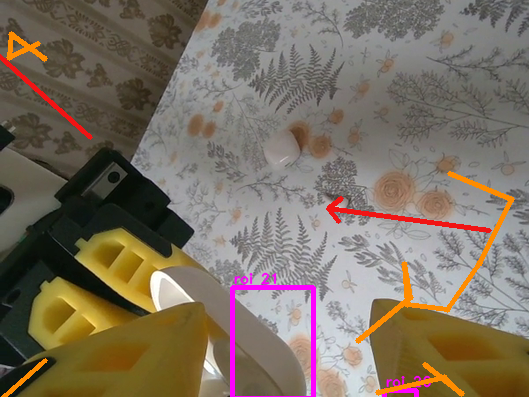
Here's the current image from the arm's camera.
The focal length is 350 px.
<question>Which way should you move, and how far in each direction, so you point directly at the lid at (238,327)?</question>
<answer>Left: 1.4 cm / down: 0.2 cm.</answer>
